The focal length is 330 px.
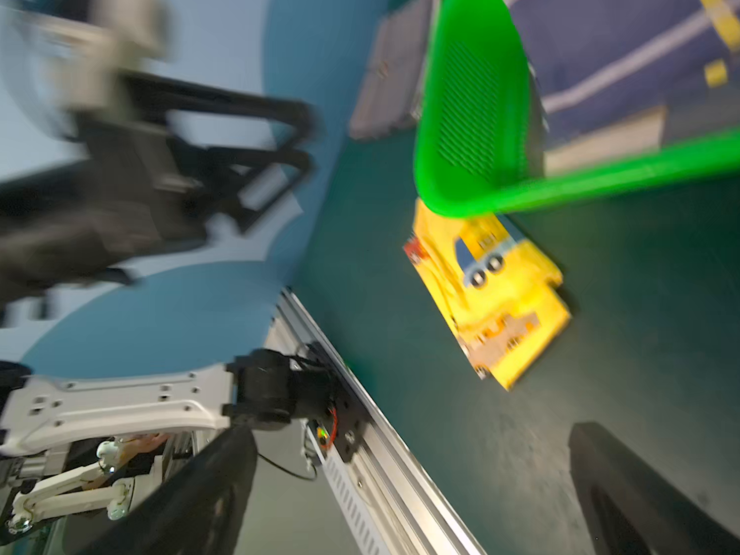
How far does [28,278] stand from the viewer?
202 mm

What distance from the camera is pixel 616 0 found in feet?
0.72

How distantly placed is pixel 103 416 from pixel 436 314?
15.09 inches

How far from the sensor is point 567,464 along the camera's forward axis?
0.25 m

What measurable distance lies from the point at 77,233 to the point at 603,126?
0.35 meters

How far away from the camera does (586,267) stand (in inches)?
10.71

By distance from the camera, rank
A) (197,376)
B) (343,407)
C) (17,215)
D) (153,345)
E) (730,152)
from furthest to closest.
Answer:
(153,345)
(343,407)
(197,376)
(17,215)
(730,152)

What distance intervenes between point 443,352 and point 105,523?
5.843 feet

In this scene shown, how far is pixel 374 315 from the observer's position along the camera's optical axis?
1.648 ft

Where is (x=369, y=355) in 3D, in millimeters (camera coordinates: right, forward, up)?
(2, 489, -105)

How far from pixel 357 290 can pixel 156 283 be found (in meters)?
0.41

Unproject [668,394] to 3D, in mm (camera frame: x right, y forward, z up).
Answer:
(204, 211, -75)

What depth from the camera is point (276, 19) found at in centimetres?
59.1

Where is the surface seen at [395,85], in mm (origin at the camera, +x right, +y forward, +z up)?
(46, 571, 313)

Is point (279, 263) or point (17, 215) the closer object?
point (17, 215)

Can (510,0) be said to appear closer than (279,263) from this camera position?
Yes

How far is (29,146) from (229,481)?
0.64 metres

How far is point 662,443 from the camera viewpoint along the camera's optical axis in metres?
0.21

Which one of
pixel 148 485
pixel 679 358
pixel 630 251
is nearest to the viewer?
pixel 679 358

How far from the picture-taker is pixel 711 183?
0.21 meters

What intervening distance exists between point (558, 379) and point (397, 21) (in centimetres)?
65.1

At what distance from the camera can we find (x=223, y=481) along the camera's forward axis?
9.2 centimetres

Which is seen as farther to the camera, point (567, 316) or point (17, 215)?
point (567, 316)
